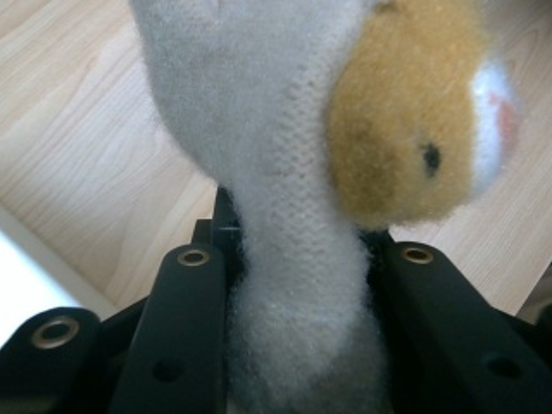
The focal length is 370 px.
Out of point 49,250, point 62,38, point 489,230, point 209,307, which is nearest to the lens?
point 209,307

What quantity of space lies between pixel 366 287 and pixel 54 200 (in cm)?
23.3

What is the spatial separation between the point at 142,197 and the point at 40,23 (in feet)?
0.490

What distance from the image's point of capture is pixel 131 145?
0.836ft

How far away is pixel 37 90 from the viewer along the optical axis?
0.251m

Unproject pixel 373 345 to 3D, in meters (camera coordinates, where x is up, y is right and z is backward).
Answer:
(-0.027, 0.019, -0.073)

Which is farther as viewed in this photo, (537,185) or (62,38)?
(537,185)

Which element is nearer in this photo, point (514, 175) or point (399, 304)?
point (399, 304)

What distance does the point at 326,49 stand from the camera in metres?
0.066

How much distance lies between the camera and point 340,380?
2.79 inches

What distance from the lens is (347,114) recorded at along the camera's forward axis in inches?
2.64

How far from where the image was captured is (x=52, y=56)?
0.841 feet

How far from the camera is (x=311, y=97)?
0.219ft

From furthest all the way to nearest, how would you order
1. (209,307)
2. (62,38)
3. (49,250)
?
1. (62,38)
2. (49,250)
3. (209,307)

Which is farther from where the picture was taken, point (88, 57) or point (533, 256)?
point (533, 256)

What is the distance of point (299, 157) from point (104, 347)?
0.047m

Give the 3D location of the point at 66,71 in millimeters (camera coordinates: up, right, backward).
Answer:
(96, -149, -256)

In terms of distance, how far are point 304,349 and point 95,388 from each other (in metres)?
0.037

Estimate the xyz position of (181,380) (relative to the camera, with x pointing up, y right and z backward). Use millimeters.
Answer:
(-23, -13, -49)

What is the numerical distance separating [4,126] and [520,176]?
38.0 cm

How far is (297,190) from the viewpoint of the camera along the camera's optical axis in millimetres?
70

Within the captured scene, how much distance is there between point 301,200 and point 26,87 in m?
0.266

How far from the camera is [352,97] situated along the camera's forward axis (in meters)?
0.066
